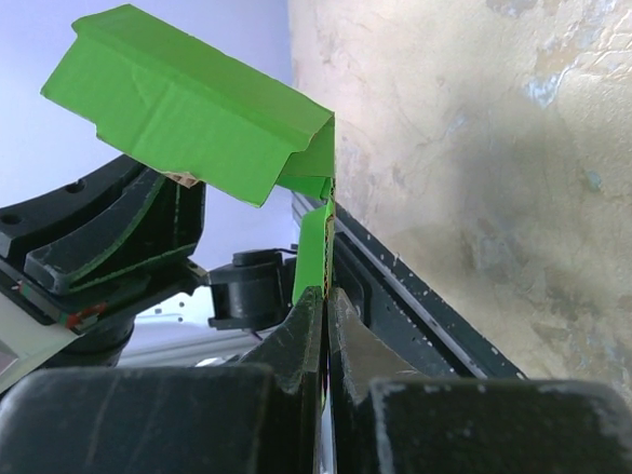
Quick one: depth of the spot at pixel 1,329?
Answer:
It's about 6.7 inches away.
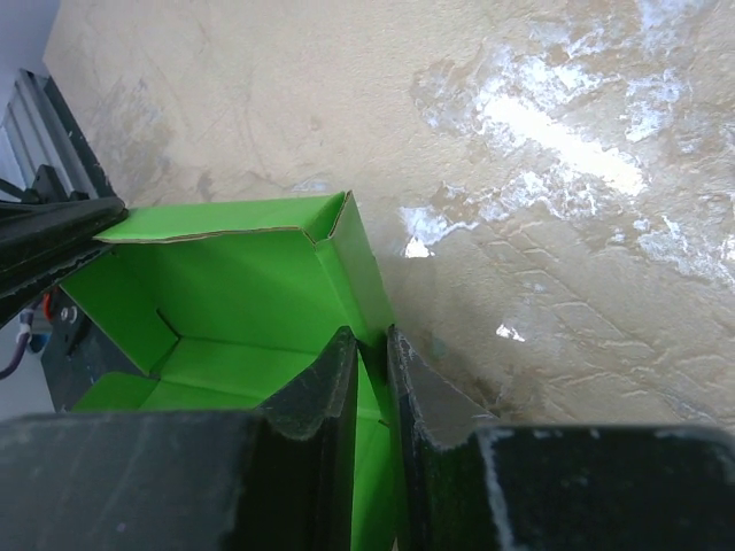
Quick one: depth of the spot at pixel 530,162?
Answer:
It's about 6.0 inches away.
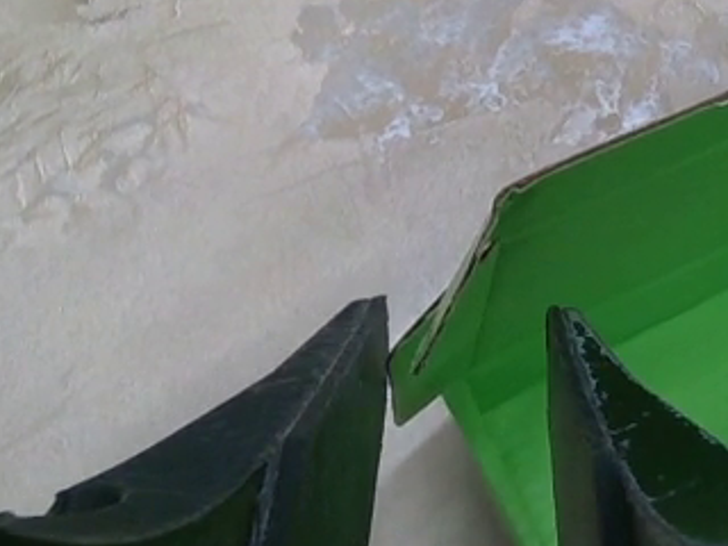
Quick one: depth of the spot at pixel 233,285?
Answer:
It's about 9.4 inches away.
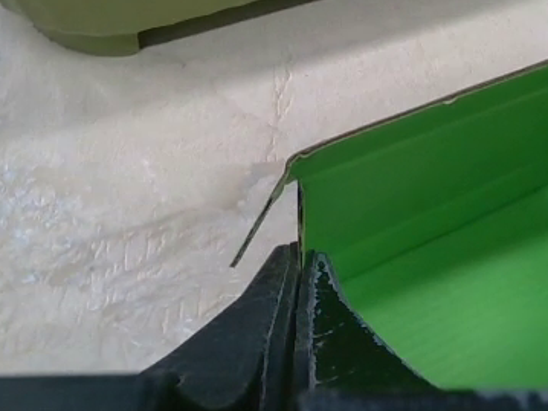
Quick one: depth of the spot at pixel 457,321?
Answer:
It's about 8.6 inches away.
